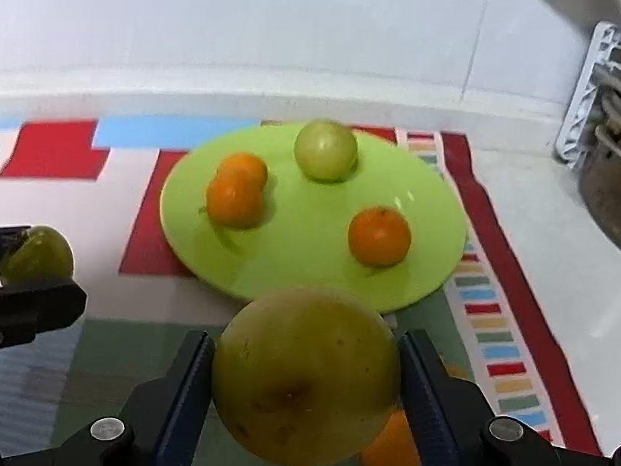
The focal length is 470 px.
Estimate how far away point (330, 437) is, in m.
0.093
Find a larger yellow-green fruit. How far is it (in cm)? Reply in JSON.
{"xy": [305, 374], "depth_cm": 9.3}
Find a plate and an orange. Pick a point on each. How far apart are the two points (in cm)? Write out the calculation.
Plate: at (296, 248), depth ≈ 31.4 cm
Orange: at (380, 237), depth ≈ 28.9 cm
Gap in the image plane ≈ 5.4 cm
Depth gap = 31.4 - 28.9 = 2.5 cm
Straight-line distance = √(gap in the image plane² + depth gap²) = √(5.4² + 2.5²) = 6.0 cm
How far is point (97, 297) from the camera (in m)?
0.267
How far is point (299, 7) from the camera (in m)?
0.388
